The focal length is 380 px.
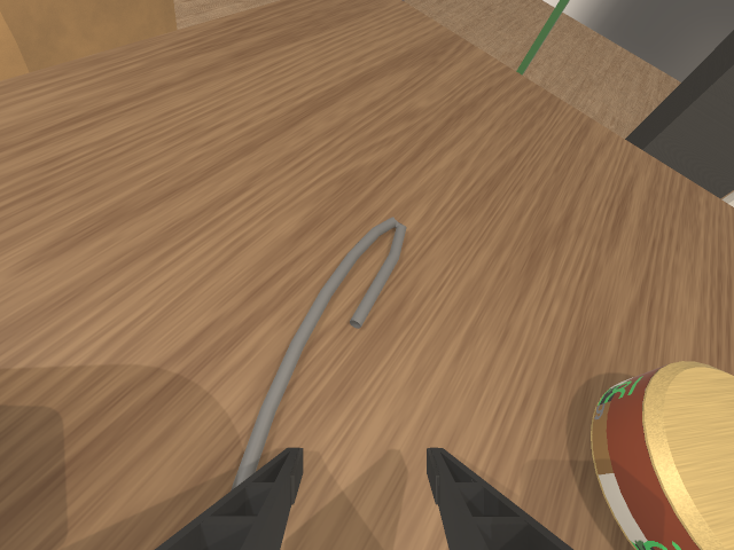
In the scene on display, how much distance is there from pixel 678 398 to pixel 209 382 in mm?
175

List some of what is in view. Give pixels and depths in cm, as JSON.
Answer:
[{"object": "can", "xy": [669, 457], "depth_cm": 13.2}]

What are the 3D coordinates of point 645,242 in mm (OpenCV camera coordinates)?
(187, -22, 258)

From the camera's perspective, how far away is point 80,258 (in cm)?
14.8

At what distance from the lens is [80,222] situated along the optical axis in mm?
156

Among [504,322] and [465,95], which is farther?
[465,95]

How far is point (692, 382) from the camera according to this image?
153 mm

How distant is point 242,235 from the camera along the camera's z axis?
17.4 cm

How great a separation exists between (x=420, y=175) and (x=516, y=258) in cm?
7.4

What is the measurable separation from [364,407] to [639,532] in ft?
0.355

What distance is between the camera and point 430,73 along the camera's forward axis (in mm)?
301

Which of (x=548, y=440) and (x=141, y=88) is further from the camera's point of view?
(x=141, y=88)

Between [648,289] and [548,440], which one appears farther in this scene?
[648,289]

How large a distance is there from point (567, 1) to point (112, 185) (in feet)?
6.267

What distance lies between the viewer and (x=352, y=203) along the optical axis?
8.00 inches

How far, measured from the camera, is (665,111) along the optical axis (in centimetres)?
190.3

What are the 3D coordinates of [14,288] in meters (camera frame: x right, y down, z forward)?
(-0.125, 0.005, 0.136)

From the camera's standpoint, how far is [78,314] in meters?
0.137
